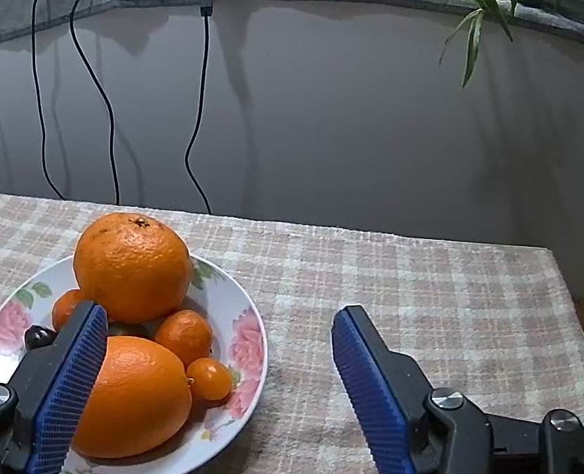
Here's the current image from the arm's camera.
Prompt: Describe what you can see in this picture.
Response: A floral plate holding large and small orange fruits sits on the left side of a checked tablecloth. Two dark blue ribbed gripper fingers reach in from the bottom, and behind the table is a plain grey surface with thin black cables hanging down. A few green leaves show at the top right.

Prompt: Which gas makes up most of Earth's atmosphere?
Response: Nitrogen

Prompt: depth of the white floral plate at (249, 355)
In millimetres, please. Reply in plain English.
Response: Relative to the camera, the white floral plate at (249, 355) sits at a depth of 247 millimetres.

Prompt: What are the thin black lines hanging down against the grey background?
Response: They look like thin black cables.

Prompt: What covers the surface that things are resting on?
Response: It is covered by a beige and white checked cloth.

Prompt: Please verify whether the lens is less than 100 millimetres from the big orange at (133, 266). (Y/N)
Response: N.

